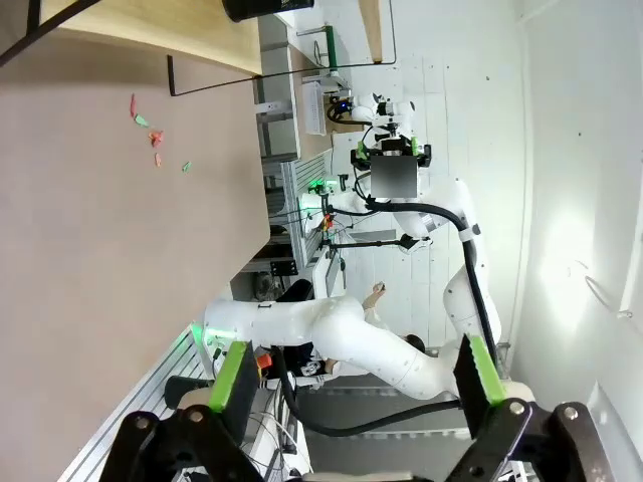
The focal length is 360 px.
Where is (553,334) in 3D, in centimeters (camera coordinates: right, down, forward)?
(180.7, 69.0, 237.4)

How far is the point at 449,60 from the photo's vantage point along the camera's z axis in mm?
2816

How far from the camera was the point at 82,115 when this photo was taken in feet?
1.14

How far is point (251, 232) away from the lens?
34.49 inches

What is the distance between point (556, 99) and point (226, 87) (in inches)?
103.40

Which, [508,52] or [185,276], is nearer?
[185,276]

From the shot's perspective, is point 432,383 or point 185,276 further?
point 432,383

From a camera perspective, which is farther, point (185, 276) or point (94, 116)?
point (185, 276)

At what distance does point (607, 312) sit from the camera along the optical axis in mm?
1672

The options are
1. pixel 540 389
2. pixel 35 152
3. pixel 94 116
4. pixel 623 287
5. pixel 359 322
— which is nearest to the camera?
pixel 35 152

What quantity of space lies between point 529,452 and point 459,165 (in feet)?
10.80

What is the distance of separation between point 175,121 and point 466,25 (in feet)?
10.48

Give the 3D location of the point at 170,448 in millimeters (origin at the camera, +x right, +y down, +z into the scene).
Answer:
(-43, 58, 86)

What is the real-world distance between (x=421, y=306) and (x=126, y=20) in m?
3.67

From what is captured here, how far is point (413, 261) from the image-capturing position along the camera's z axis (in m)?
3.47

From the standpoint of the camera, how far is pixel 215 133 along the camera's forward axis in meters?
0.70

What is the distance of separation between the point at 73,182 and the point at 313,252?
1.90m

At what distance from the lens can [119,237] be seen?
0.42 meters

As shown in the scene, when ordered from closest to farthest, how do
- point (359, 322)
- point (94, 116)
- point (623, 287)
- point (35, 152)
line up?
point (35, 152), point (94, 116), point (359, 322), point (623, 287)

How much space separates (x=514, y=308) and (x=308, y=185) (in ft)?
8.13

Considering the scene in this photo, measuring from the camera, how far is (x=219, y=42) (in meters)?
0.37

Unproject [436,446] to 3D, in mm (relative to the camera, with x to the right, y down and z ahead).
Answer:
(970, 1691, 2639)

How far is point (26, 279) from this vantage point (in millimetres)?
271
